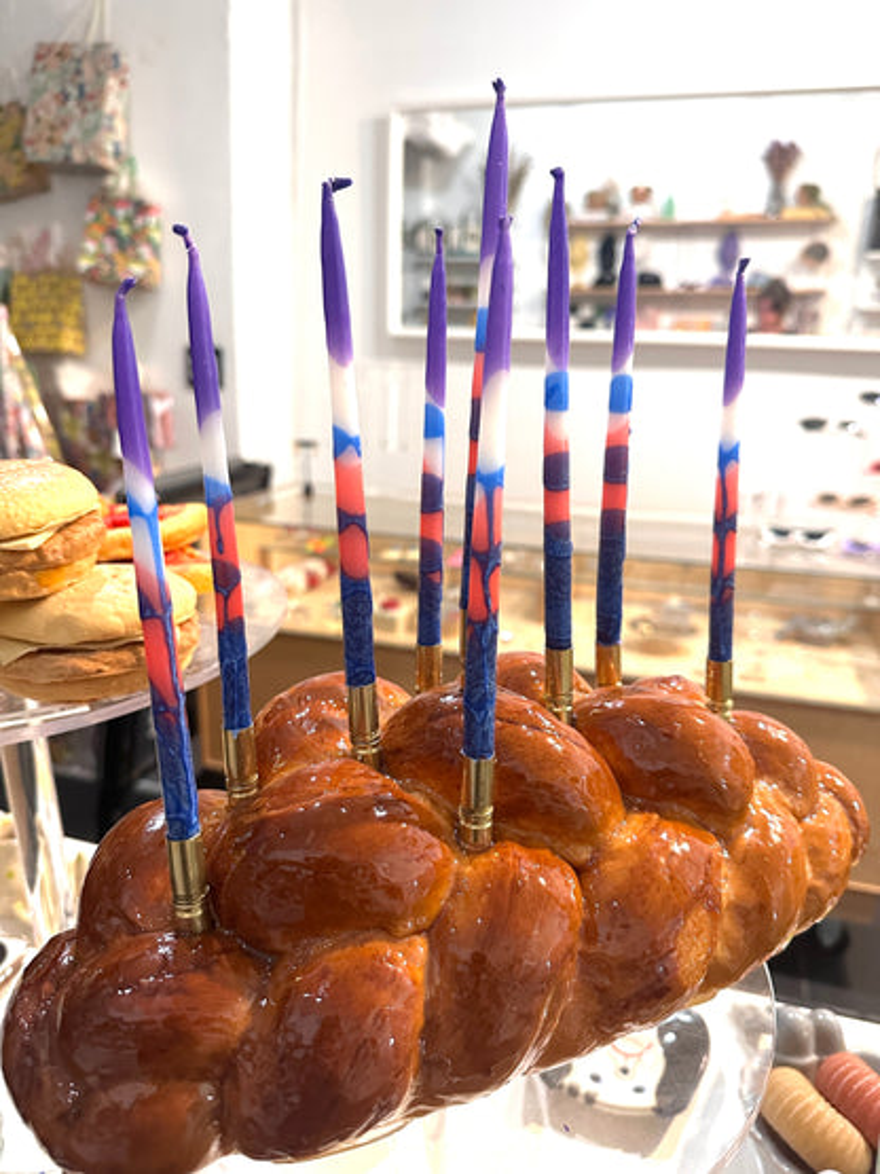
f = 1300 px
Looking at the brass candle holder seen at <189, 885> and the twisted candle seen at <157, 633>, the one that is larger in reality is the twisted candle.
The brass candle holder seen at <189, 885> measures 0.4 inches across.
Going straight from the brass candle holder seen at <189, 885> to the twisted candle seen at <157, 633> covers 2.9 inches.
